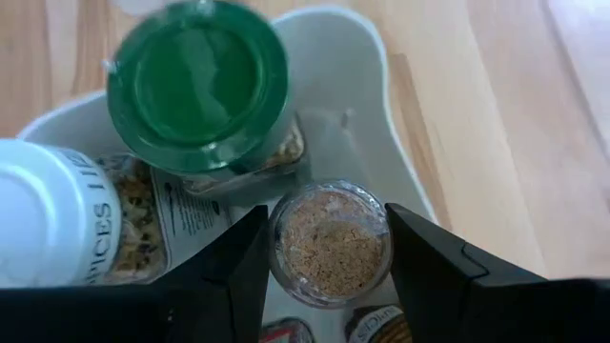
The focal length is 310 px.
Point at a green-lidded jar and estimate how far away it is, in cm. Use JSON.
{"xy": [195, 81], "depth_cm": 6.9}
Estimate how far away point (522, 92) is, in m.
0.18
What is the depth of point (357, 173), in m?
0.17
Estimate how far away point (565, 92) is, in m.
0.18
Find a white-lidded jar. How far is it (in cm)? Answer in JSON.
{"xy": [43, 224], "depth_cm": 6.5}
